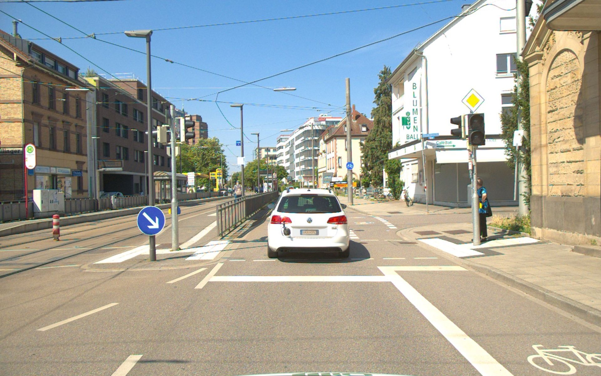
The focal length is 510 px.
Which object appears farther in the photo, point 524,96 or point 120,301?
point 524,96

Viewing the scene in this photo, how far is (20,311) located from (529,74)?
1205 cm

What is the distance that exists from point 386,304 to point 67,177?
53.9m

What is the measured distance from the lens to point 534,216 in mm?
12795

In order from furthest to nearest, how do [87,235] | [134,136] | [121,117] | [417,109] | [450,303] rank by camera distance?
[134,136]
[121,117]
[417,109]
[87,235]
[450,303]

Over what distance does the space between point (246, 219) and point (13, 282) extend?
12.0 m

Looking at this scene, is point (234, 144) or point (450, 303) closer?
point (450, 303)

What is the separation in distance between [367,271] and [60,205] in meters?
23.7

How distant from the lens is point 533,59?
41.9 ft

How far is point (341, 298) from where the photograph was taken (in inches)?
274

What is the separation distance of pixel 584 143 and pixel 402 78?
30.8m

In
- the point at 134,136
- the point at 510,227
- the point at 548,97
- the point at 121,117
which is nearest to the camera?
the point at 548,97

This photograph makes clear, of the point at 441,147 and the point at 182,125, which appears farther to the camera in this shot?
the point at 441,147

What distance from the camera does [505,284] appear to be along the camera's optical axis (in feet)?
25.9

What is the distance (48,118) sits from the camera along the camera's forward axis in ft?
157

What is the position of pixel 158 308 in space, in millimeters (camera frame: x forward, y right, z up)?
(6554, -1908, -1525)

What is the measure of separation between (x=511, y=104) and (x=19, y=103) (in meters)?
42.4

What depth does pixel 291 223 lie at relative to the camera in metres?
9.78

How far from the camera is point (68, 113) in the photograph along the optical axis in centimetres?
5260

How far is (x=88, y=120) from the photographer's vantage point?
189ft

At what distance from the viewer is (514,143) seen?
15552 mm

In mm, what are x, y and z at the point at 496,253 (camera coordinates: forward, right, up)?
(10516, 3985, -1367)

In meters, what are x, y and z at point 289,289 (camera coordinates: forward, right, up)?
(7.63, -0.24, -1.51)
